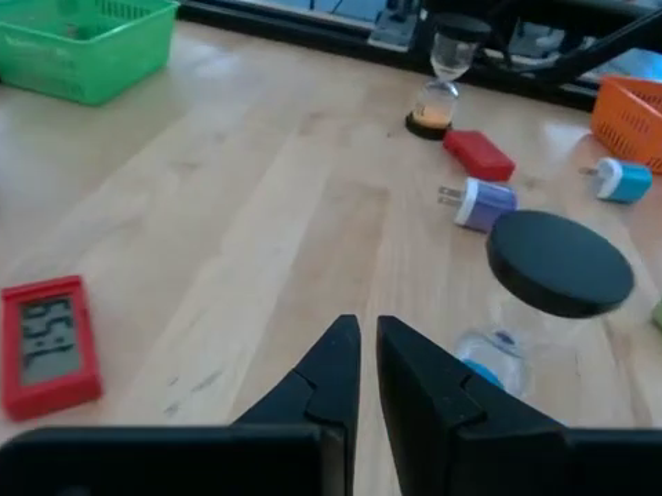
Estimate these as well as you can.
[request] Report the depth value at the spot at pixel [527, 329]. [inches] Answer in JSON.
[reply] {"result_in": 6.2}
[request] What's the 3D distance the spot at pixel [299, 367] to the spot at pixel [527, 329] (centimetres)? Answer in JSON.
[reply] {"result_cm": 11.1}
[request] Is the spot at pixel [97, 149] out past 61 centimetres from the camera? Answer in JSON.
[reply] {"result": false}
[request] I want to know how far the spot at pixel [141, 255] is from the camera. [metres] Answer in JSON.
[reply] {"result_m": 0.252}
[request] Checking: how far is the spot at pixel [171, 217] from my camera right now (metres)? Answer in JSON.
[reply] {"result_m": 0.281}
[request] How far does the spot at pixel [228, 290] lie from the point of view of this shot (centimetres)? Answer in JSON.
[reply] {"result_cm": 24.3}
